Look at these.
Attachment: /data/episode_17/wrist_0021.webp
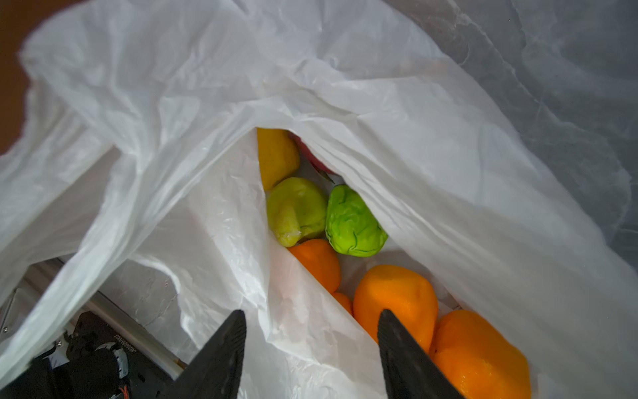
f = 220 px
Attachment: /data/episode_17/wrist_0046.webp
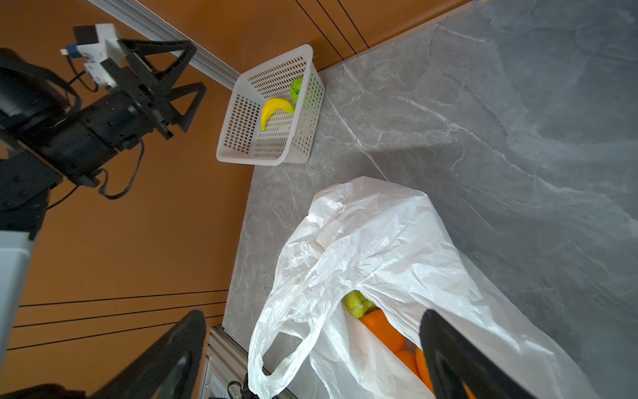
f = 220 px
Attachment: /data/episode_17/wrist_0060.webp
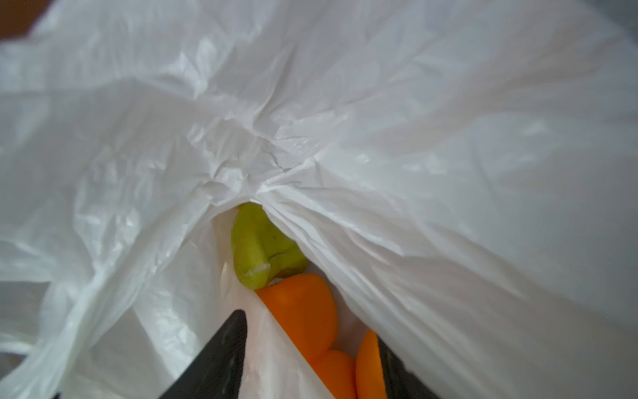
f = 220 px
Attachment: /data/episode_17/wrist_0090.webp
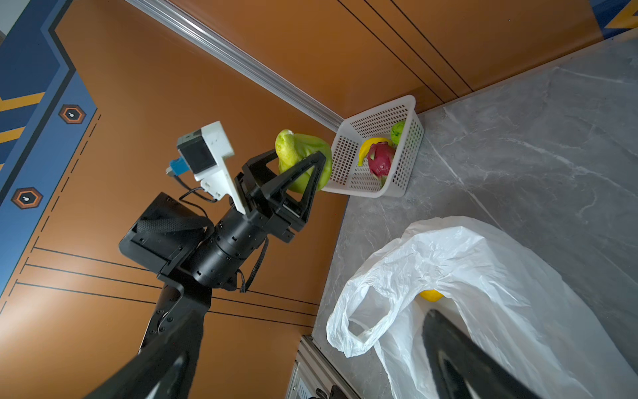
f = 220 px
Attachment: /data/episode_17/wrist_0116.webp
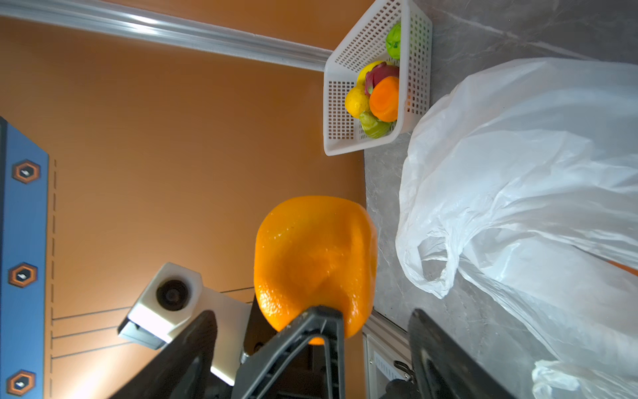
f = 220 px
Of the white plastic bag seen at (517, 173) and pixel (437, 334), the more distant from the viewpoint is the white plastic bag seen at (517, 173).
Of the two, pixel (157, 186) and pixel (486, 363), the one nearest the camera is pixel (486, 363).
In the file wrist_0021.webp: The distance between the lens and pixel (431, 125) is 9 cm.
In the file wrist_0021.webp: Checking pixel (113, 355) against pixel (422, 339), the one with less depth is pixel (422, 339).
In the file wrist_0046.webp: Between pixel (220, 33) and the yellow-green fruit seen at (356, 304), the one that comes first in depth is the yellow-green fruit seen at (356, 304).
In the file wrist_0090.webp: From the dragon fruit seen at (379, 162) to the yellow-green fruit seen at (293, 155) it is 43 cm.
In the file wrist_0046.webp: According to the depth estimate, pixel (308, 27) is 51 cm from the camera.
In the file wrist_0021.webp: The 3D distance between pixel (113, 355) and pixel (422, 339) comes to 40 cm.
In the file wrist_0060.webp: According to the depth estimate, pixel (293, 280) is 16 cm from the camera.
